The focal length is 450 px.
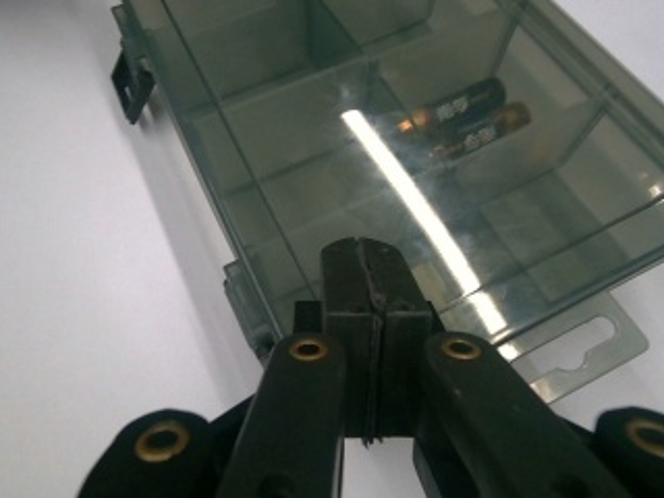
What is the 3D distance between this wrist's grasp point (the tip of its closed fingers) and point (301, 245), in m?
0.02

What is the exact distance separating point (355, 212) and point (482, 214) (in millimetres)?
37

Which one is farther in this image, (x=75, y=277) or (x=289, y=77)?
(x=289, y=77)

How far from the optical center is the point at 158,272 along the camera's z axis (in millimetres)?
165

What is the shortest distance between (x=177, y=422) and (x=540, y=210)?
15.7cm

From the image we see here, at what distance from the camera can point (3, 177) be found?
182mm

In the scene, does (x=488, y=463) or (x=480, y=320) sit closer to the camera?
(x=488, y=463)

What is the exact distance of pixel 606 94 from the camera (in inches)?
5.85

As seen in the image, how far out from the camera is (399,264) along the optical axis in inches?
3.68

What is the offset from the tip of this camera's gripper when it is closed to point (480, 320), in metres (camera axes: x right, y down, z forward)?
(0.034, 0.012, 0.007)

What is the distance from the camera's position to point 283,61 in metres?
0.20

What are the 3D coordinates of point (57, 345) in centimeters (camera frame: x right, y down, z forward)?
(-9.6, 3.4, 15.3)

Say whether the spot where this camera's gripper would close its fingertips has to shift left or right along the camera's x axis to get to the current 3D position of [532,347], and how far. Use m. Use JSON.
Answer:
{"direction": "right", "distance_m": 0.046}

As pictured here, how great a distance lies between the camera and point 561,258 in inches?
4.84

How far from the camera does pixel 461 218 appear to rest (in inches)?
5.17

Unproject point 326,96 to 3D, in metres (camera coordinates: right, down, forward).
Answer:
(-0.002, -0.051, 0.149)

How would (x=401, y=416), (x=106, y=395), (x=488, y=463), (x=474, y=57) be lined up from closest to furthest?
(x=488, y=463)
(x=401, y=416)
(x=106, y=395)
(x=474, y=57)

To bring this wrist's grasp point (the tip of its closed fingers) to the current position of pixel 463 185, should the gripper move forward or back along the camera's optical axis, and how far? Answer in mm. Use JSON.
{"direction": "forward", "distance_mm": 23}

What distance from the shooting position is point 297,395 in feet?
0.20

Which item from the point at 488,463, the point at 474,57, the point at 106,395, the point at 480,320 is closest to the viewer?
the point at 488,463

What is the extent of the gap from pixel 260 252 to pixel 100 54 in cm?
15.7

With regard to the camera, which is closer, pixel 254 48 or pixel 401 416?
pixel 401 416

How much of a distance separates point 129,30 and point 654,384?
22.3cm

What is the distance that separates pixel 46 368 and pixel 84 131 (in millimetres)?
102

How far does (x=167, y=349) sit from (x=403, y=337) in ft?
0.34

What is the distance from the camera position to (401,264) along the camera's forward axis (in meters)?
0.09

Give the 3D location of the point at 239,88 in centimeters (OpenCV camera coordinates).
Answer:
(-4.1, -7.1, 19.7)
